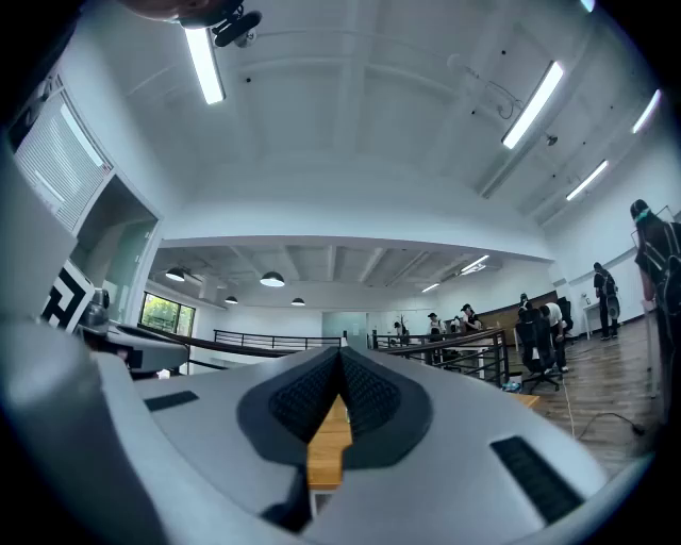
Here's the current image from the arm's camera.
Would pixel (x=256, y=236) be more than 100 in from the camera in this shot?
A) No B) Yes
A) No

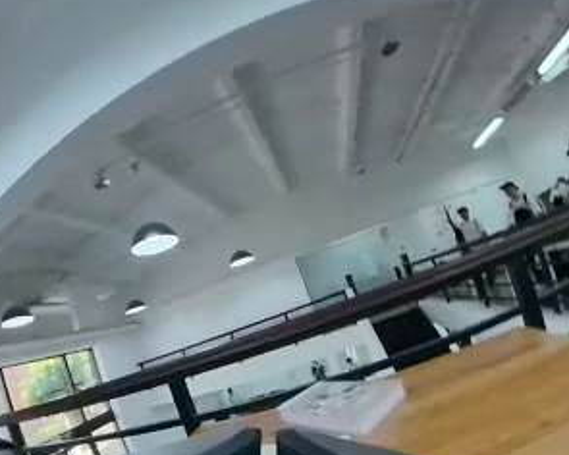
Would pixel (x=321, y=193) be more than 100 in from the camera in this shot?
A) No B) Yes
B) Yes

